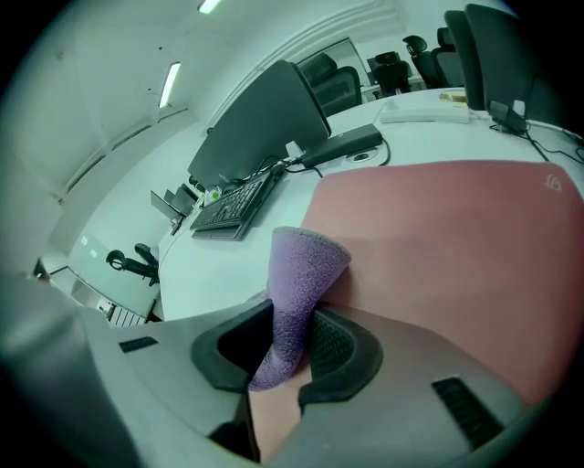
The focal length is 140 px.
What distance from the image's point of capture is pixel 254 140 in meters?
0.398

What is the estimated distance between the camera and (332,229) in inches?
6.24

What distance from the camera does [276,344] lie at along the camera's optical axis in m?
0.084

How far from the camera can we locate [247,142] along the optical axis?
411mm

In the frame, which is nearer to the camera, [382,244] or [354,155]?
[382,244]

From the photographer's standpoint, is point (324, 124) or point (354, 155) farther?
point (324, 124)

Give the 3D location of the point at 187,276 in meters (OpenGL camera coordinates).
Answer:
(-0.283, -0.123, -0.321)

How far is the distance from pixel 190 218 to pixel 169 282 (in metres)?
0.750

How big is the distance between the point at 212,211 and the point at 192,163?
0.470 m

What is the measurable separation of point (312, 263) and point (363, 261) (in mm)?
60

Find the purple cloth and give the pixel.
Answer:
[300, 283]

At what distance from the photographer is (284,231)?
0.099 metres

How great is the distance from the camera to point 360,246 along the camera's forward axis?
12.6 centimetres

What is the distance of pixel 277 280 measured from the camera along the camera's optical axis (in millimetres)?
90

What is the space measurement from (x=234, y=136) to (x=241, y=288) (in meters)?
0.482

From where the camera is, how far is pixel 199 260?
332 mm

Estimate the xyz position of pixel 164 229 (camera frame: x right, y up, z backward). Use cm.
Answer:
(-301.2, 5.0, -264.9)

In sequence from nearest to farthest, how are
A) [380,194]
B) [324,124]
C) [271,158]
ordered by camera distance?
[380,194] < [324,124] < [271,158]
